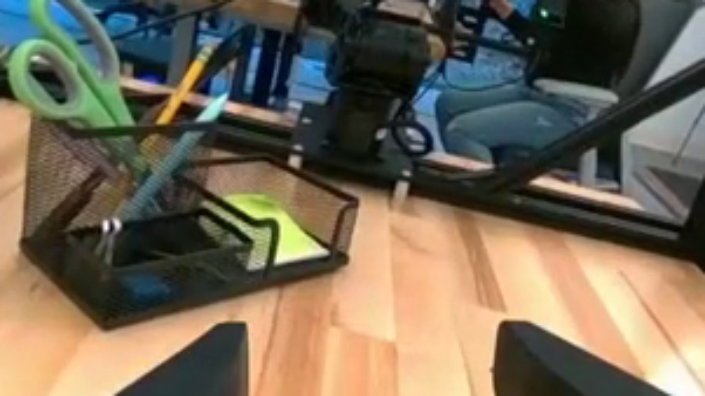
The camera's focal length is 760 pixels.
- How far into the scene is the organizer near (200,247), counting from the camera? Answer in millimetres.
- approx. 505 millimetres
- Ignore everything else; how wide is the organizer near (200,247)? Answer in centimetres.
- approx. 12 centimetres
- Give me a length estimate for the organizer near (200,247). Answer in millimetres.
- approx. 242 millimetres
